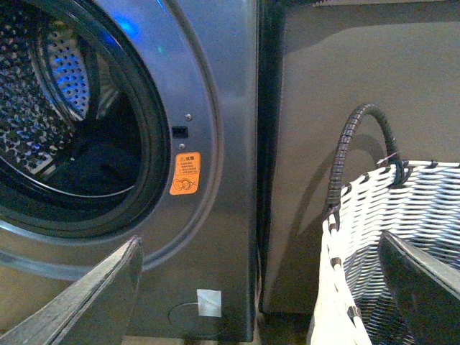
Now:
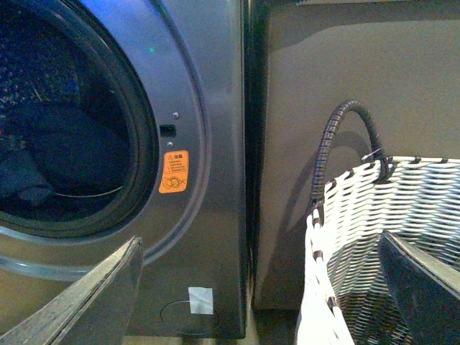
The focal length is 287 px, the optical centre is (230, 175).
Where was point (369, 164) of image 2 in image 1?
[384, 168]
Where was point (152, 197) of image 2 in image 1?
[162, 198]
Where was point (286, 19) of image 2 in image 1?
[302, 19]
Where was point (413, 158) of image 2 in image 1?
[430, 162]
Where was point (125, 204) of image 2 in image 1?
[135, 205]
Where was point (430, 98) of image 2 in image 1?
[449, 102]
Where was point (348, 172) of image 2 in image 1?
[363, 177]
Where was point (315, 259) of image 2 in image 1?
[333, 266]
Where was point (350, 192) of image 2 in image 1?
[364, 197]
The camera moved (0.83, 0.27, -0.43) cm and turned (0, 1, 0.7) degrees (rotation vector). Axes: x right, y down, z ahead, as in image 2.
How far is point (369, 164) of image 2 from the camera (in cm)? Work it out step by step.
Match in image 1: (384, 168)
Lens distortion: small
Corrected for the turn = (384, 168) rotated by (0, -1, -0.7) degrees = (378, 166)
Disparity in x = 378 - 369 = 9 px, too small to triangulate
Depth by eye ~ 31.4 cm
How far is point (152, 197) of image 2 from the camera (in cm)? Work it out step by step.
Match in image 1: (162, 198)
Lens distortion: small
Corrected for the turn = (162, 198) rotated by (0, -1, -0.7) degrees = (157, 199)
Disparity in x = 157 - 152 = 5 px, too small to triangulate
Depth by eye ~ 37.8 cm
